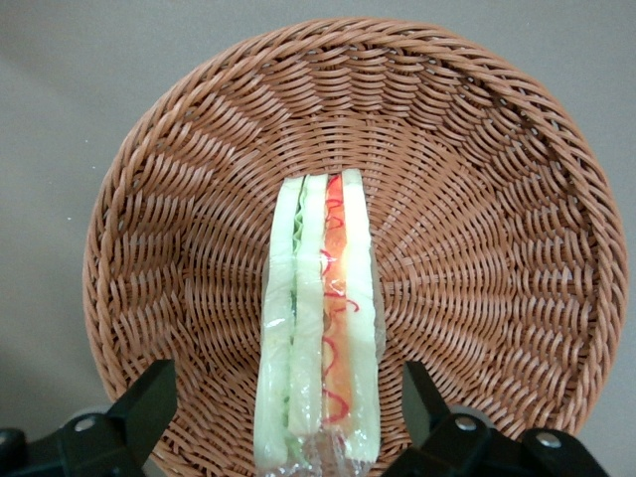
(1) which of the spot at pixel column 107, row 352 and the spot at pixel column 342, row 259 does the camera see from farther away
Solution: The spot at pixel column 107, row 352
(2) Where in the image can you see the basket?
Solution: column 497, row 169
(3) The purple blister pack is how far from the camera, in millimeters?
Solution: Purple blister pack not found
